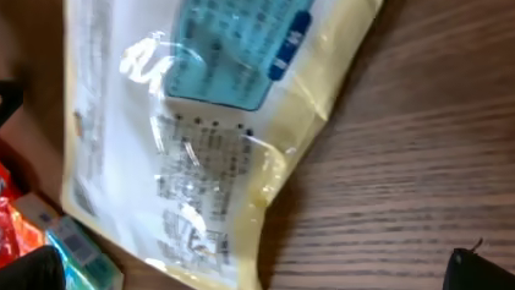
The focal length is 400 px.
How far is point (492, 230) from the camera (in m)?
0.117
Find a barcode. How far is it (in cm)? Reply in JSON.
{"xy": [77, 245], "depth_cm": 31.5}
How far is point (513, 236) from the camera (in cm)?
11.4
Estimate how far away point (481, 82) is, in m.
0.104
